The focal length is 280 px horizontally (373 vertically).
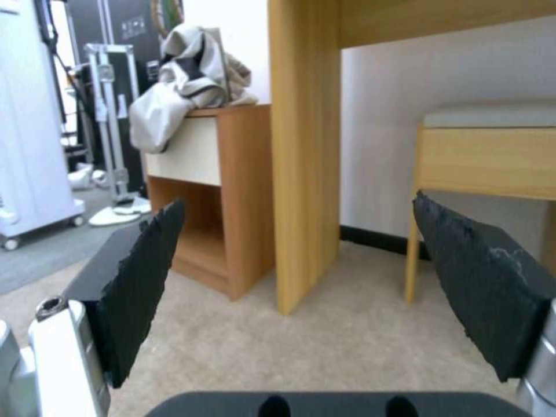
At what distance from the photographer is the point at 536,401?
0.07 metres

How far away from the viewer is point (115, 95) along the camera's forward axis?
1747mm

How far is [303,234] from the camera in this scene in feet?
2.83

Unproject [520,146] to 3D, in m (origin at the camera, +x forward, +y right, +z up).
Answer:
(0.645, 0.556, 0.108)

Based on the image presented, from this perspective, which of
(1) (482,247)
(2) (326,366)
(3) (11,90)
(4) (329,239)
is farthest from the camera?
(3) (11,90)

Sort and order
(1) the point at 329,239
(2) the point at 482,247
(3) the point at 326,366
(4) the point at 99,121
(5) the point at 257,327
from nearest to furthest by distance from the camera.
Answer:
(2) the point at 482,247
(3) the point at 326,366
(5) the point at 257,327
(1) the point at 329,239
(4) the point at 99,121

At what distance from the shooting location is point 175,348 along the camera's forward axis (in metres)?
0.75

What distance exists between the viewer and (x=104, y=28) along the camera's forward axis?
249.8cm

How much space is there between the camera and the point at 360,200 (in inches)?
43.78

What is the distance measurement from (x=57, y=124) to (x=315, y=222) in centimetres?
141.4

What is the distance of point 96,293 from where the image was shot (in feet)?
0.23

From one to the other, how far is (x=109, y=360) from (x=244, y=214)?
2.702 ft

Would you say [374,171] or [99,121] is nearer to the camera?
[374,171]

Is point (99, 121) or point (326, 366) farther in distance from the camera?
point (99, 121)

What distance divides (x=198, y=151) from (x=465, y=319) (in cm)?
80.8

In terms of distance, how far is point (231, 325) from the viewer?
2.643ft

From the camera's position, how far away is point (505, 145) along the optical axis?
2.152 feet

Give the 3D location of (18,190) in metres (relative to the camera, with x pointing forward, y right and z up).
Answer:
(1.333, -1.245, 0.069)

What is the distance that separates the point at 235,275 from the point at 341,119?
545mm

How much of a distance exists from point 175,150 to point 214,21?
0.68 meters

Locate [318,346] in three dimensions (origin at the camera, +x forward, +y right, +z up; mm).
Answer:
(721, 100, -263)

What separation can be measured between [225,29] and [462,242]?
4.548 feet

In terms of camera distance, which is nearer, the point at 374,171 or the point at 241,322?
the point at 241,322
